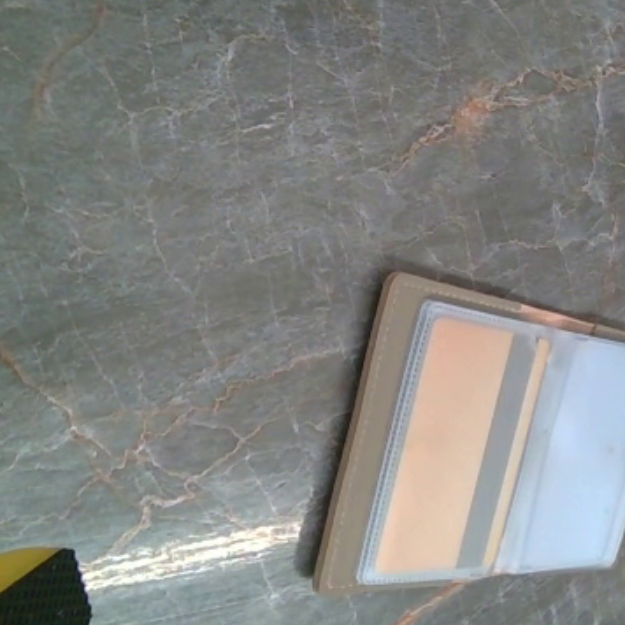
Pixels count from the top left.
Operator: If the robot kept only the right half of the image, would the peach credit card @ (x=446, y=448) still be visible?
1: yes
2: no
Robot: 1: yes
Operator: Pushing it toward the image centre, which direction does the card holder @ (x=499, y=439) go: right or left?
1: right
2: left
Robot: 2: left
